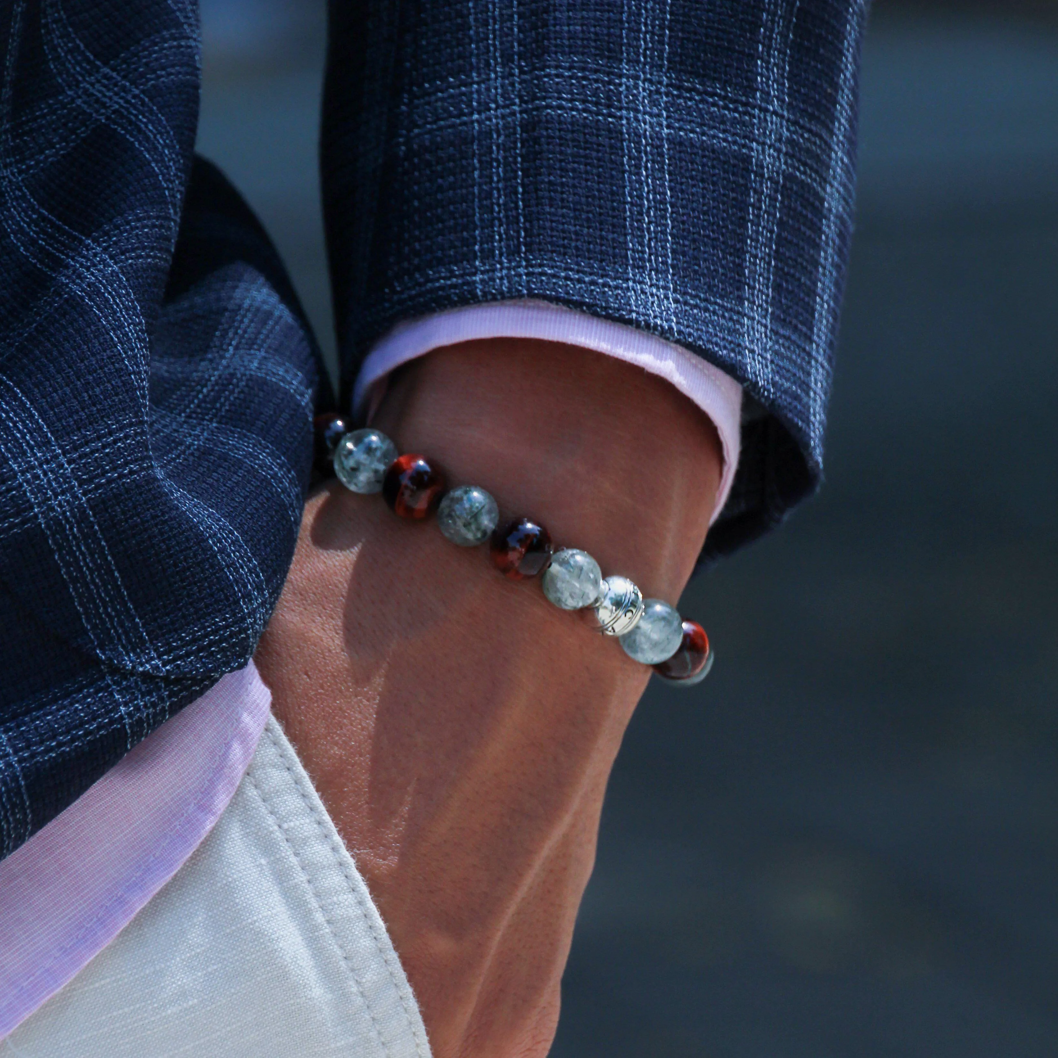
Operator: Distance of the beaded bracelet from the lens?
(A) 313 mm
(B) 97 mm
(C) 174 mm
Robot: A
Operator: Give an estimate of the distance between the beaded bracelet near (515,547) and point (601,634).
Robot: 23 mm.
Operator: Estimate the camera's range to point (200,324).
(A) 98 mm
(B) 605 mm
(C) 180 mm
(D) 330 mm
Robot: D
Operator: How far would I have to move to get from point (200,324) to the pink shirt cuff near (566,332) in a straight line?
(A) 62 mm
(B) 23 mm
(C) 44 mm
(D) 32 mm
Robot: A
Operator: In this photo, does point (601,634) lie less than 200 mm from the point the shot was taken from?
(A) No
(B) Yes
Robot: A
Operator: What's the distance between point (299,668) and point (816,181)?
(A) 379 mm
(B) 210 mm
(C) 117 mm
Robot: C
